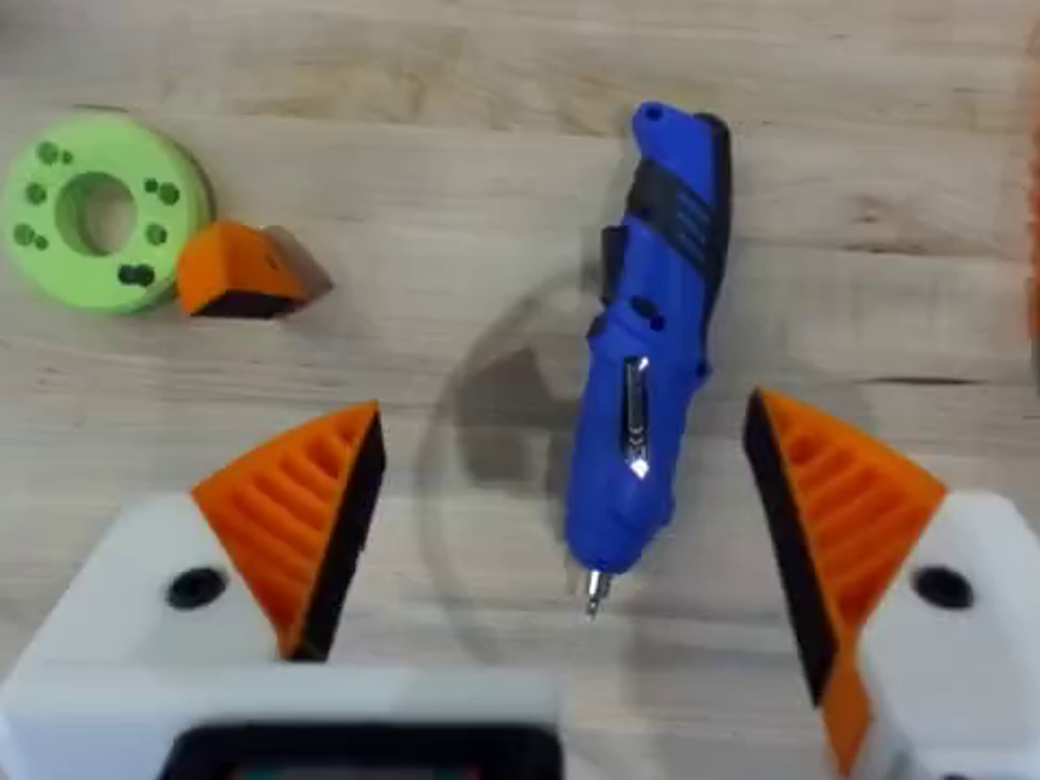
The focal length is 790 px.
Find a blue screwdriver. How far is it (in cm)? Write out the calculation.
Pixel: (651, 345)
Endpoints: (615, 574), (685, 111)
Size in pixels = sqrt((685 - 615)**2 + (574 - 111)**2) = 468 px
Actual size ~ 20.3 cm
Depth = focal length * actual size / size in pixels = 790 * 20.3 / 468 = 34.3 cm
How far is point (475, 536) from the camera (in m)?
0.385
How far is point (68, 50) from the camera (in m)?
0.373
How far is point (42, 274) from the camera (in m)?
0.359
